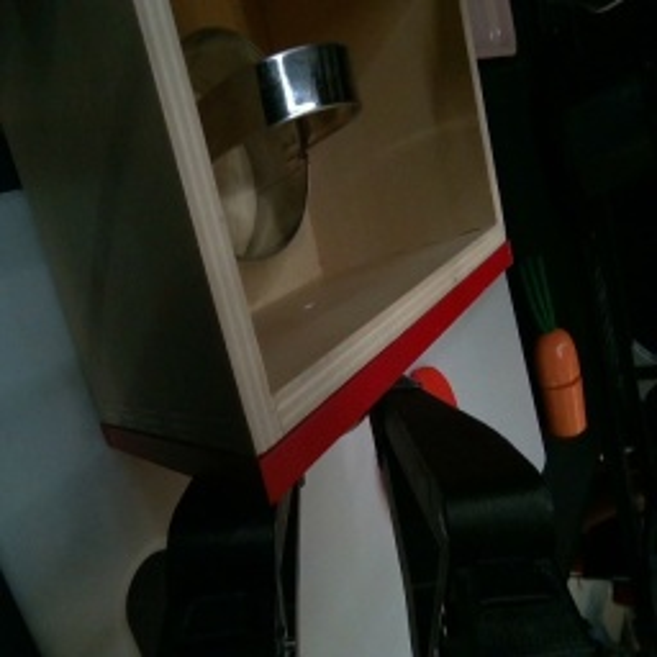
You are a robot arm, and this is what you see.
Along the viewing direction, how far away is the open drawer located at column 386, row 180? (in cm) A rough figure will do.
17
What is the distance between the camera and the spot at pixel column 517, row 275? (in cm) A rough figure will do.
34
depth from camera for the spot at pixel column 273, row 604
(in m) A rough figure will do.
0.07
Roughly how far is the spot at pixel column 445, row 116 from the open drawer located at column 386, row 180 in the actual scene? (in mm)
30
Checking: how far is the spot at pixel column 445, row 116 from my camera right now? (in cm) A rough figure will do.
15
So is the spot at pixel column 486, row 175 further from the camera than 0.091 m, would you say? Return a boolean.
True
